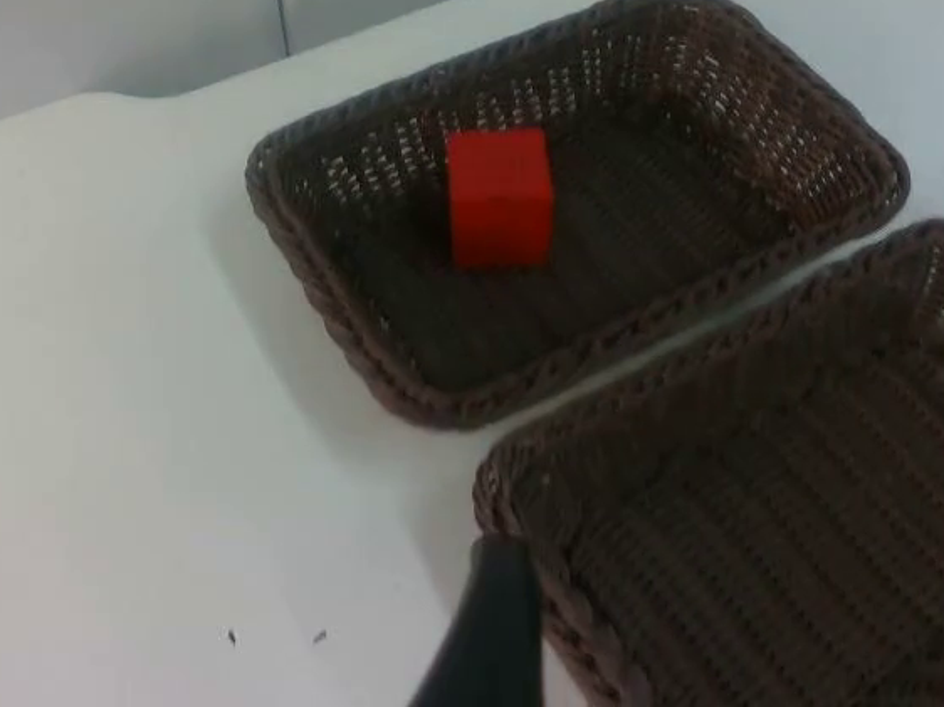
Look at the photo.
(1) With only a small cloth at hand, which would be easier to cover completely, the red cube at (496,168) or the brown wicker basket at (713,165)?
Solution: the red cube
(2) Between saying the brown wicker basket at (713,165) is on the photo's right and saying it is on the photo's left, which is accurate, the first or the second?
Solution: the first
